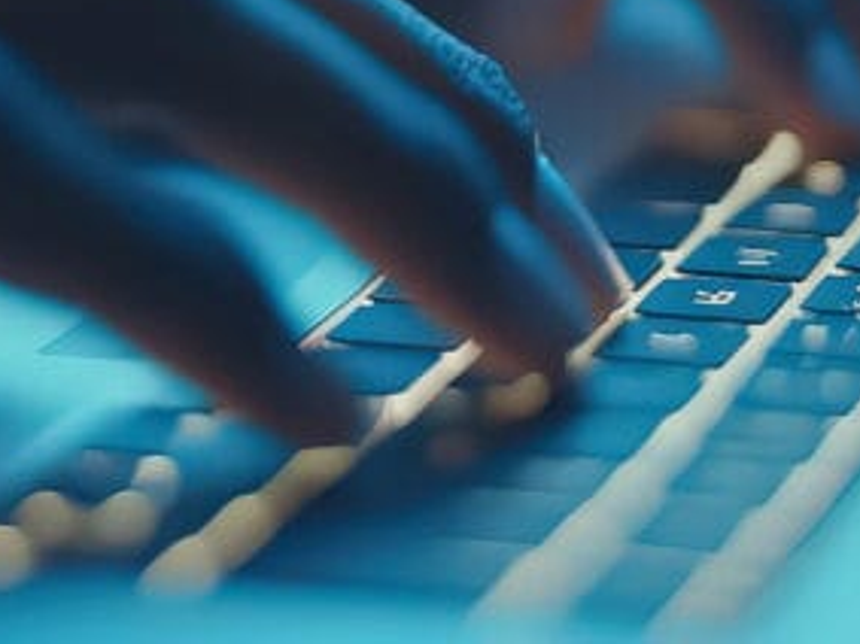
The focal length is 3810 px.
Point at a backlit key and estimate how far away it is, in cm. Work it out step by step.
Pixel: (715, 299)
Endpoints: (645, 299), (785, 299)
Span in pixels = 785 - 645 = 140 px
True span ≈ 1.5 cm
Distance from the camera = focal length · true span / span in pixels = 3810 · 1.5 / 140 = 40.8 cm
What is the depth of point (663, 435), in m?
0.362
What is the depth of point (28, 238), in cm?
36.0
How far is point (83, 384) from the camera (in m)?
0.379
